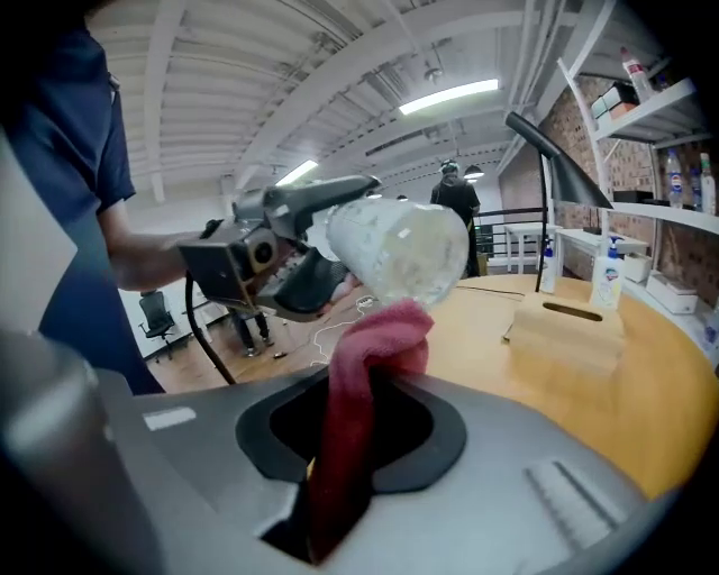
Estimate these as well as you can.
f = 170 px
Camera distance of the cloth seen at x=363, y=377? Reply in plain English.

8.2 cm, roughly.

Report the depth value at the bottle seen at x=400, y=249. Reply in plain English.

That's 9.3 cm.

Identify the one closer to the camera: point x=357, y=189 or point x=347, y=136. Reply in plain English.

Point x=357, y=189 is nearer the lens.

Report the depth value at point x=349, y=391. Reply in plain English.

About 8.1 cm from the camera.

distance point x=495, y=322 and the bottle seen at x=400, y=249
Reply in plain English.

Best guess: 42.2 cm.

